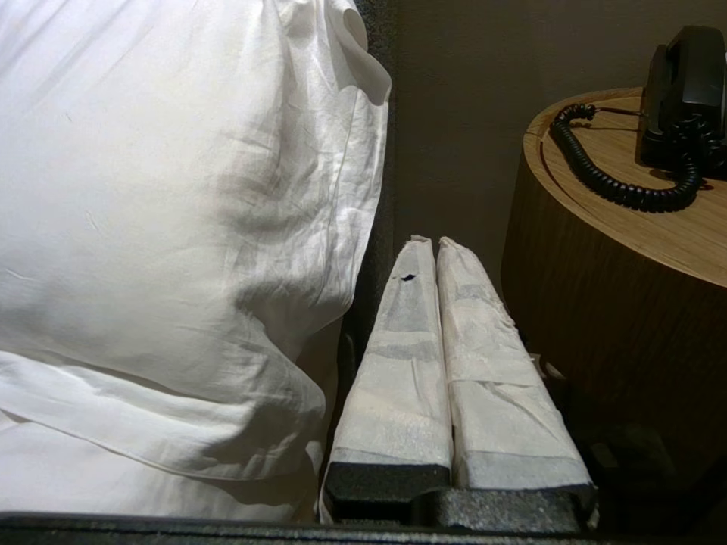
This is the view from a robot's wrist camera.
the black phone handset at (685, 75) camera range (centimeters): 42.2
sensor-to-point at (135, 387) distance (centimeters): 26.7
spatial distance the black phone handset at (685, 75) to the point at (176, 302) (centimeters): 45.7
